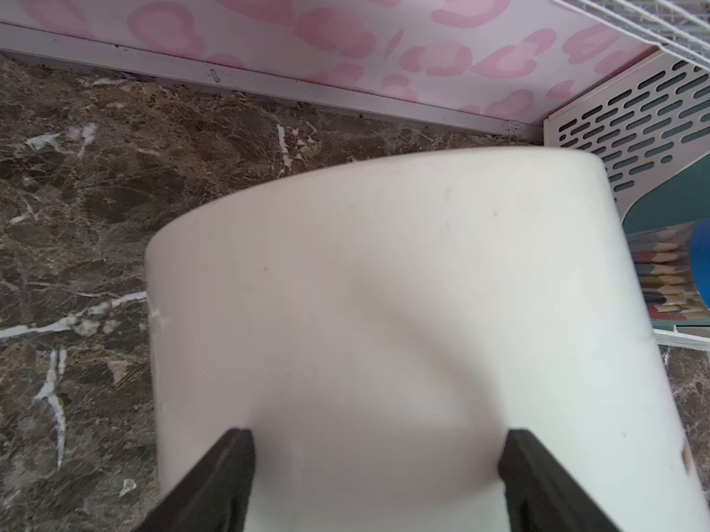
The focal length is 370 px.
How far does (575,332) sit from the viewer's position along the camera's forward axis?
0.094 metres

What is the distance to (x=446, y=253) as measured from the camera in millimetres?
90

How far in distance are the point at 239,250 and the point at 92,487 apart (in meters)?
0.257

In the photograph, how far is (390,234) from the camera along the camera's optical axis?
0.089 metres

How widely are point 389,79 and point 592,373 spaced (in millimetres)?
334

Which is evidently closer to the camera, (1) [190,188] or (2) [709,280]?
(2) [709,280]

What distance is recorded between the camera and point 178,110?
30.1 centimetres

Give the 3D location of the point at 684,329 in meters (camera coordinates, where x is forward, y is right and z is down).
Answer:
(0.370, 0.341, 0.061)

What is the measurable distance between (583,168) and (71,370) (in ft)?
1.029

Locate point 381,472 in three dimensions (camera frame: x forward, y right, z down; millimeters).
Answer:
(87, 6, 43)

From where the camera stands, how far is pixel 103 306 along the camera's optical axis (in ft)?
0.895

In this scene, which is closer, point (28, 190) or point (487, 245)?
point (487, 245)

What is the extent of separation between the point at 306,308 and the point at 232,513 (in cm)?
4.3

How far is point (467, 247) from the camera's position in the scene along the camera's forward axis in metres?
0.090

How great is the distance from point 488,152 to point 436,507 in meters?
0.080

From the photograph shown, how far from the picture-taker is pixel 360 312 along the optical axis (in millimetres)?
89

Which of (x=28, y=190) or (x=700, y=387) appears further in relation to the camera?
(x=700, y=387)

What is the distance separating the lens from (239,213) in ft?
0.319

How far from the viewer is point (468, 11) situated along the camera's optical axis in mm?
291

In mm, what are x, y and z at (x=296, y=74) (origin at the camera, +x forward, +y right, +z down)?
(343, -54, -169)

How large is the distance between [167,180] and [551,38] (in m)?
0.353

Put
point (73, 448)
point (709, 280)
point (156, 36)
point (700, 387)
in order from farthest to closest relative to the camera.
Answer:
point (700, 387)
point (156, 36)
point (73, 448)
point (709, 280)

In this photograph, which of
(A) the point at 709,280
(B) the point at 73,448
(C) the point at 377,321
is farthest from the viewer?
(B) the point at 73,448
